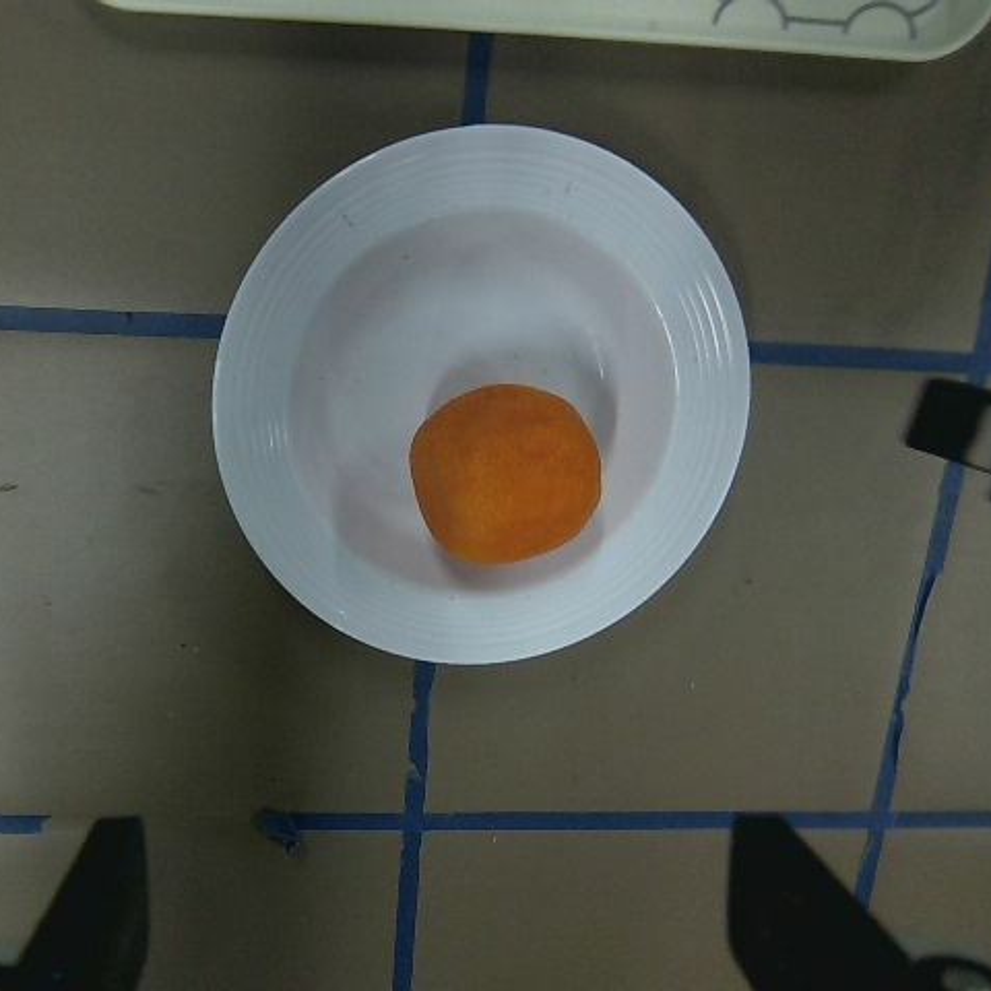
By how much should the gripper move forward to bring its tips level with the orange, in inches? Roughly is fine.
~8in
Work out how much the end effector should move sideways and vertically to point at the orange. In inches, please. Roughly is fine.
2in right / 2in up
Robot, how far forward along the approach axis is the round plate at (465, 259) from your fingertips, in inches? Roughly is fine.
~10in
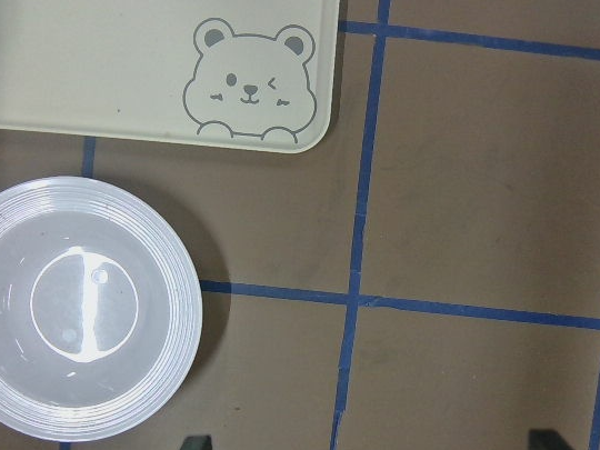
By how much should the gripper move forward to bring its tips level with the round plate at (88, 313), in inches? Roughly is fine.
~12in
